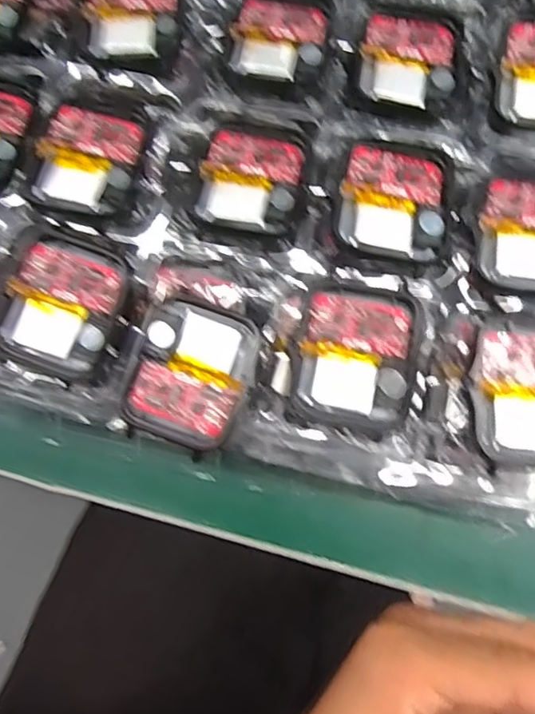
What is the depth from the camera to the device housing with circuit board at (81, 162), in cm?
19.6
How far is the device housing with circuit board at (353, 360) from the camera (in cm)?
17.7
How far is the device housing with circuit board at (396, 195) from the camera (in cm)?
18.8
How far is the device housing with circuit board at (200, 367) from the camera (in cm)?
18.0
